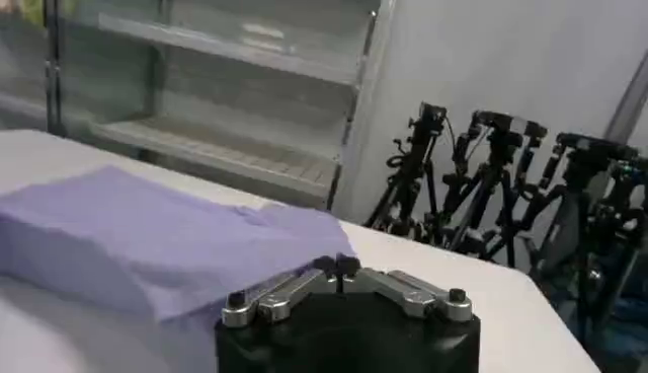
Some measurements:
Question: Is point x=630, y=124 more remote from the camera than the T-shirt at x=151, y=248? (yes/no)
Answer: yes

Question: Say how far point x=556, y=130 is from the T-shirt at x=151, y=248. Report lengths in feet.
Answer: around 5.4 ft

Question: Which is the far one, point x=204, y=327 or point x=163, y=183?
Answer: point x=163, y=183

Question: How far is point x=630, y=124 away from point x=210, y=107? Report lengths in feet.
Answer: around 6.0 ft

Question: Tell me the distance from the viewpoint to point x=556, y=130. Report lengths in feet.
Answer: around 4.8 ft

